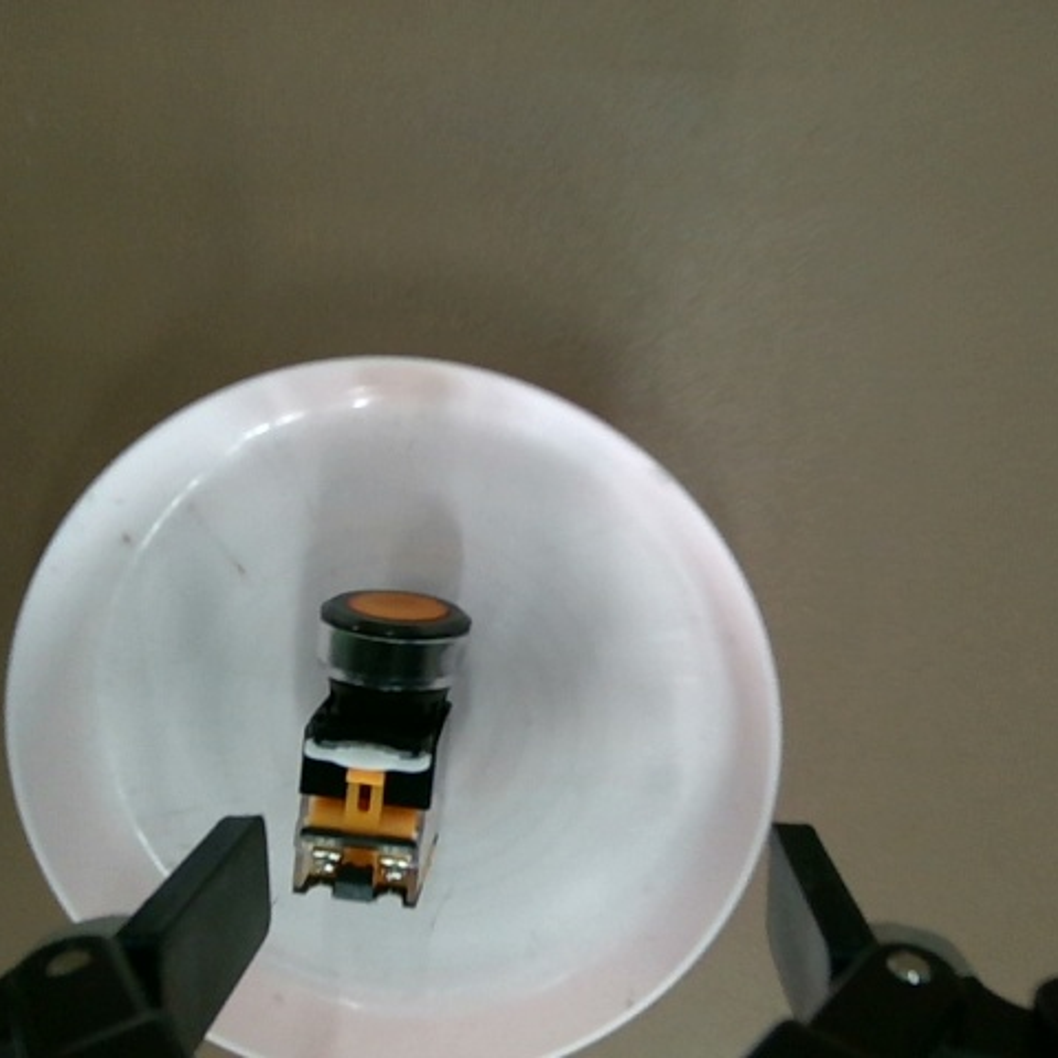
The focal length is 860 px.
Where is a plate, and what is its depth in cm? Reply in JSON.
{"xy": [600, 640], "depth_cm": 21.8}
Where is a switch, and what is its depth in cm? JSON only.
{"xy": [380, 739], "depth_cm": 18.7}
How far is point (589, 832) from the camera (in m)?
0.227
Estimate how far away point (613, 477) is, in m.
0.204
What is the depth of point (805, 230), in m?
0.206
